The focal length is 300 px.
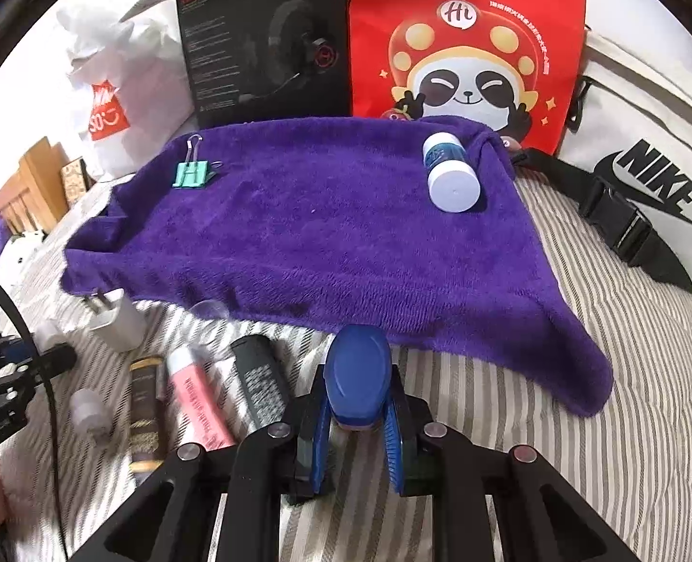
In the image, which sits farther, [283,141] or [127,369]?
[283,141]

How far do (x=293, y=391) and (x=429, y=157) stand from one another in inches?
7.33

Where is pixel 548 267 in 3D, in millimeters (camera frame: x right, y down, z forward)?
(96, -8, 117)

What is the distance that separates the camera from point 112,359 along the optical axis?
0.453 feet

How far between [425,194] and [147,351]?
0.219 metres

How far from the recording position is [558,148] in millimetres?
238

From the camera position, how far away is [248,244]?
7.37 inches

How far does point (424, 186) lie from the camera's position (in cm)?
22.1

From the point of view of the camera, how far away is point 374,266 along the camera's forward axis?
0.548 feet

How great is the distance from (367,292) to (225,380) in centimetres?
8.2

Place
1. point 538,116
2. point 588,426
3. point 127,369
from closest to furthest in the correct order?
point 588,426
point 127,369
point 538,116

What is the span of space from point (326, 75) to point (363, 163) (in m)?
0.122

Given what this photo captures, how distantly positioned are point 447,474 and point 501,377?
0.080 meters

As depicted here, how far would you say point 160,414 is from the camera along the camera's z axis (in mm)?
111

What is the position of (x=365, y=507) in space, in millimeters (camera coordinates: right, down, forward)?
(7, 87, 89)

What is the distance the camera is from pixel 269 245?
0.185m

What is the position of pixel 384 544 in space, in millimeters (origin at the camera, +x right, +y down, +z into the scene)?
(14, 99, 78)

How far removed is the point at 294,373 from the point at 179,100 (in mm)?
384

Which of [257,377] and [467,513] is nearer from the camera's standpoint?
[467,513]

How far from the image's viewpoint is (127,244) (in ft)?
0.673

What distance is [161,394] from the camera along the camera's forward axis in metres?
0.118

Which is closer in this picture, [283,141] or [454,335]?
[454,335]

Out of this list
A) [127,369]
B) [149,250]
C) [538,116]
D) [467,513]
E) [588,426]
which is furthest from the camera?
[538,116]
